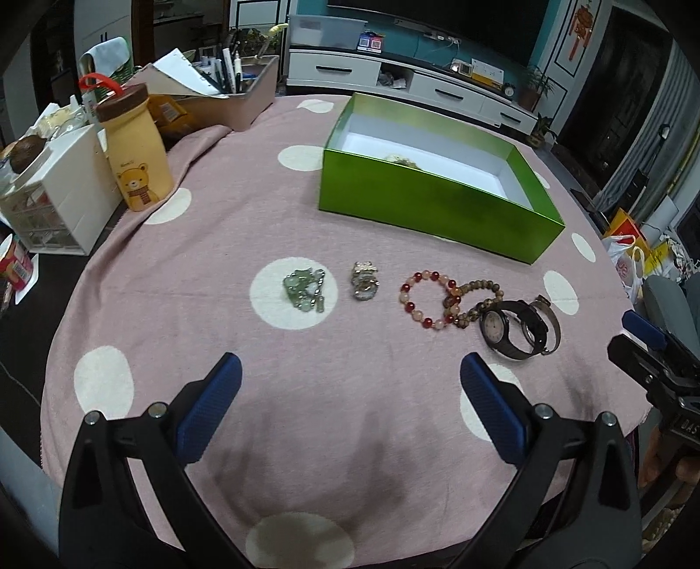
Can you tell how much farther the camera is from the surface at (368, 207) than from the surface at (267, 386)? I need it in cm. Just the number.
9.4
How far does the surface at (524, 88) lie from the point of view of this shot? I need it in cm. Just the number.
154.6
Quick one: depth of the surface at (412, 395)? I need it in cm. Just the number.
18.4
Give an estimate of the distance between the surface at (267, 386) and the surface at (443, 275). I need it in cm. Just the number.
18.2
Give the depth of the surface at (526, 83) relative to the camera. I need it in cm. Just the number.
151.3
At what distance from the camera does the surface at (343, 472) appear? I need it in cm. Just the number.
14.5
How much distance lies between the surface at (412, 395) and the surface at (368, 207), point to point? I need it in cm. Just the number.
18.0
